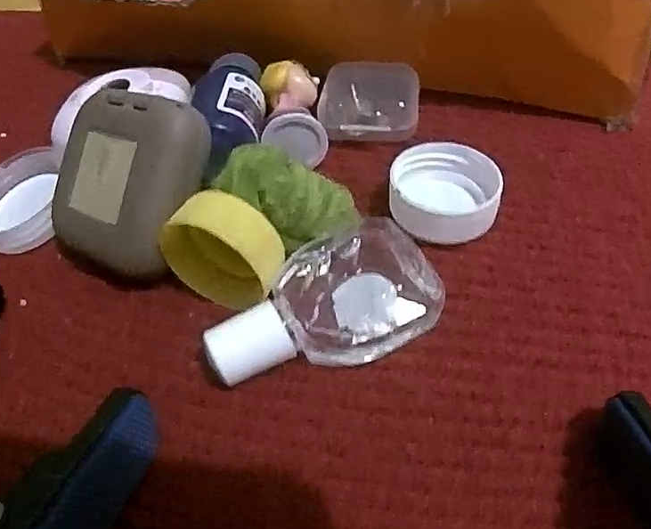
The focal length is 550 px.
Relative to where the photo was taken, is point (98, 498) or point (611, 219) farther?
point (611, 219)

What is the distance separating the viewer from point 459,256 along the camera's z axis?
14.6 centimetres

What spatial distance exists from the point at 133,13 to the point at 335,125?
3.91 inches

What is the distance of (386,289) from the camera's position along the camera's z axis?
0.130 m

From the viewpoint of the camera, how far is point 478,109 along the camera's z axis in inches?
7.57

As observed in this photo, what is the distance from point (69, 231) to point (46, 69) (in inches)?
6.28

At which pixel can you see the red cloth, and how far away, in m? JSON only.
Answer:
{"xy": [646, 295], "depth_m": 0.132}

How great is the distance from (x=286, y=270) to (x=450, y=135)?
8.7 centimetres

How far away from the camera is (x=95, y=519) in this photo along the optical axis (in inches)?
3.32

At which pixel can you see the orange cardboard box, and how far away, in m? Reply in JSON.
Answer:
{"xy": [540, 45], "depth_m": 0.163}

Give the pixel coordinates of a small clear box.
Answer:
(370, 101)

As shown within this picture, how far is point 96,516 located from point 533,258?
0.123m

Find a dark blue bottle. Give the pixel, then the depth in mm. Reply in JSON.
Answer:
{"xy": [232, 103], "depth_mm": 159}

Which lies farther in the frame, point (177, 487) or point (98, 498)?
point (177, 487)

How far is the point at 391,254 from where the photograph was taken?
0.136m

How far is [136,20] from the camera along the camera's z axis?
0.651 ft

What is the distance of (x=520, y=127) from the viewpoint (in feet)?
0.603

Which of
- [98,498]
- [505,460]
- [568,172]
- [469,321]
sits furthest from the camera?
[568,172]

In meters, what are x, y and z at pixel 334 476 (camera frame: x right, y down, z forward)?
(0.001, 0.044, 0.108)

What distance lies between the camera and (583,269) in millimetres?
139

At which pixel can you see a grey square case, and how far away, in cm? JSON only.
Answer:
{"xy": [130, 183], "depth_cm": 13.3}

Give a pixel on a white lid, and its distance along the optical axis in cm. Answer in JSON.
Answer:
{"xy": [446, 191], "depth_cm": 15.2}

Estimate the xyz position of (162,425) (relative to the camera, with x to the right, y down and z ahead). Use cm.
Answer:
(-3.7, 3.6, 11.8)
